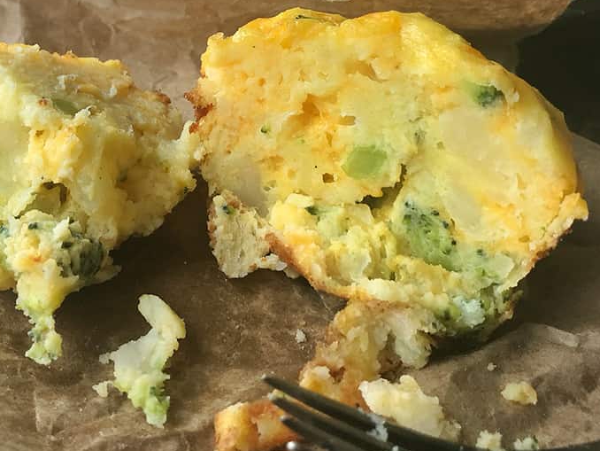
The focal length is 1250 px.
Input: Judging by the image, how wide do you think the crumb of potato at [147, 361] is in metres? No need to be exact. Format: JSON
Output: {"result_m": 0.01}
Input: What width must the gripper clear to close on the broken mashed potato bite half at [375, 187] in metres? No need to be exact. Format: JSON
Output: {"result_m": 0.07}
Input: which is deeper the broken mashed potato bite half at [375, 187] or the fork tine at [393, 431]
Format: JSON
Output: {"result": "broken mashed potato bite half"}
